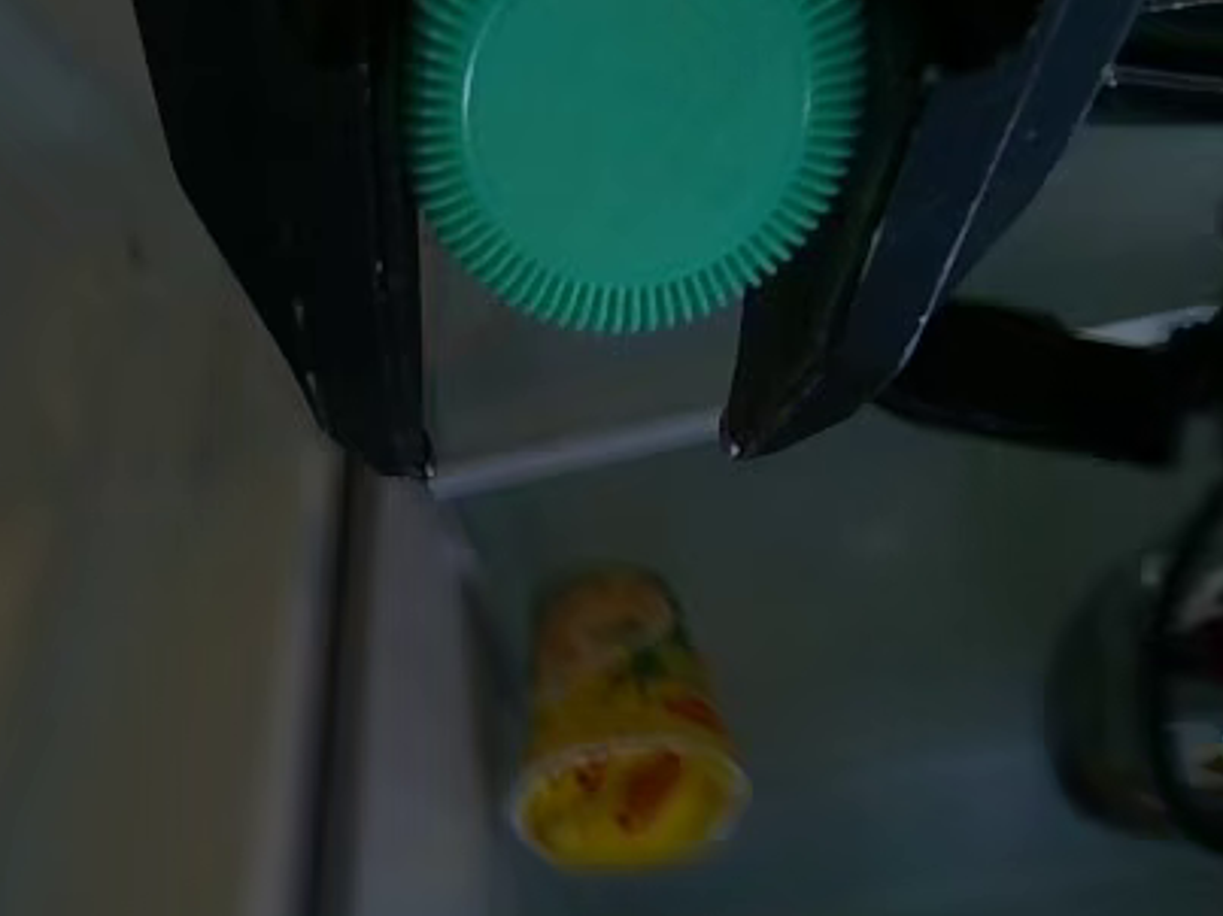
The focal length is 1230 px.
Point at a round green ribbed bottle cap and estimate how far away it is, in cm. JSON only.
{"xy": [632, 59], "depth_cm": 7.0}
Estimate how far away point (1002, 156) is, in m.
0.072
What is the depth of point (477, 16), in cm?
6.9
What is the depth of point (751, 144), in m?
0.072
